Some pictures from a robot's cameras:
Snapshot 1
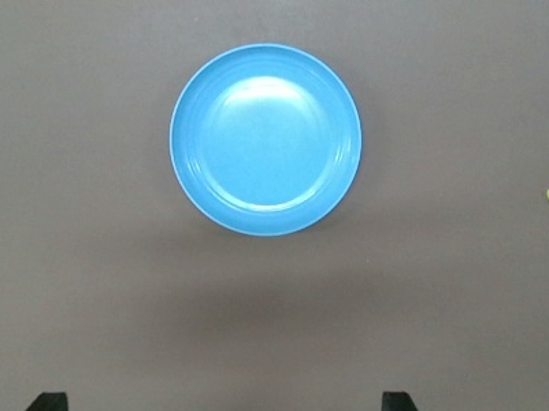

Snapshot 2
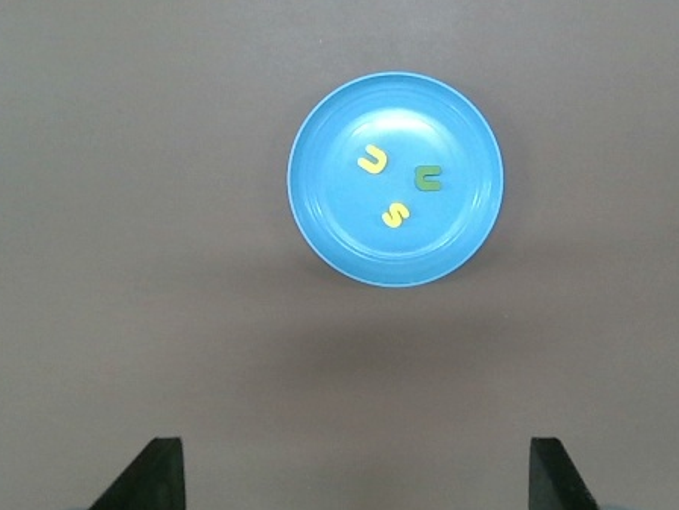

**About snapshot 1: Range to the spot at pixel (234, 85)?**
It's 55.3 cm away.

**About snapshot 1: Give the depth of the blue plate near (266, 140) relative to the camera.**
56.5 cm from the camera.

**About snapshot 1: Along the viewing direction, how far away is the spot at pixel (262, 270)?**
59.8 cm, roughly.

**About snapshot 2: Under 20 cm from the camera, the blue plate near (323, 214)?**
No.

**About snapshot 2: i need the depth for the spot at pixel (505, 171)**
Around 54.6 cm.

